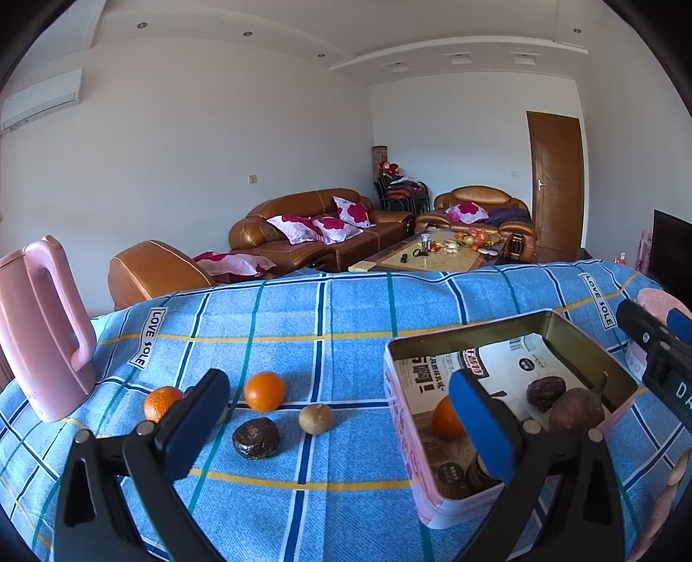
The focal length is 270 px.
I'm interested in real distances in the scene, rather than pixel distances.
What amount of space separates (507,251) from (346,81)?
3.505 metres

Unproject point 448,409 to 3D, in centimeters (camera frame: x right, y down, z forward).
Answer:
(7.8, 8.0, 16.3)

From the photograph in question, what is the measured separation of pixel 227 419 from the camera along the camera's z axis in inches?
8.19

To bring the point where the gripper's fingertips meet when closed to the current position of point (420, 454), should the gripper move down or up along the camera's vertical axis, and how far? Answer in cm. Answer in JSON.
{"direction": "down", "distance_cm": 5.0}

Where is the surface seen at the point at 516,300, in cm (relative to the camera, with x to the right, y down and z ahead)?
(21.9, 0.6, 27.3)

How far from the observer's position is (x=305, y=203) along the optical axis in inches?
109.11

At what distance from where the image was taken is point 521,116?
253.3 cm

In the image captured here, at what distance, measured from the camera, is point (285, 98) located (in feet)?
8.188

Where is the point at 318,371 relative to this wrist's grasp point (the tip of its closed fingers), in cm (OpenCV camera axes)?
(-1.9, 4.0, 12.5)

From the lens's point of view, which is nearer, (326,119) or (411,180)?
(326,119)

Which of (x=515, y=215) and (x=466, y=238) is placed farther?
(x=515, y=215)

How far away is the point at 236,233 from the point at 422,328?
239.7cm

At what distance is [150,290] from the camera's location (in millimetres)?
837

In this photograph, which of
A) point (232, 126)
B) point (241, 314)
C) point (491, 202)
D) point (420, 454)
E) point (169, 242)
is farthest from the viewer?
point (491, 202)

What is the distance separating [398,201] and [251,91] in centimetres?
253.3

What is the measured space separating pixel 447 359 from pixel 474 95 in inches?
177.75

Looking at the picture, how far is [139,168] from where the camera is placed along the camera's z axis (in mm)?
1523

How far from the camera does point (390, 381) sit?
0.634 ft

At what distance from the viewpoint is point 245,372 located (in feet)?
0.845

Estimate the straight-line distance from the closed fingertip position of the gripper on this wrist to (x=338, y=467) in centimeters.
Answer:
9.2

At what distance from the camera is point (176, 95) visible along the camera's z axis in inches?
60.59

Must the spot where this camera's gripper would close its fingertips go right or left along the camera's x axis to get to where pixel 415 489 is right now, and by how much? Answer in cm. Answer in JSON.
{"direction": "right", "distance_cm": 4.8}

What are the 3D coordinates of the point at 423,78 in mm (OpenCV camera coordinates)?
(1399, -3565, 3067)

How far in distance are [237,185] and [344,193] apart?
1.442 meters

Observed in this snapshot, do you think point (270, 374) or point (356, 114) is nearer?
point (270, 374)

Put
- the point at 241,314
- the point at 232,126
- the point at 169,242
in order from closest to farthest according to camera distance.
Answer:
the point at 241,314 < the point at 169,242 < the point at 232,126

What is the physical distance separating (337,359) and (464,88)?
15.137ft
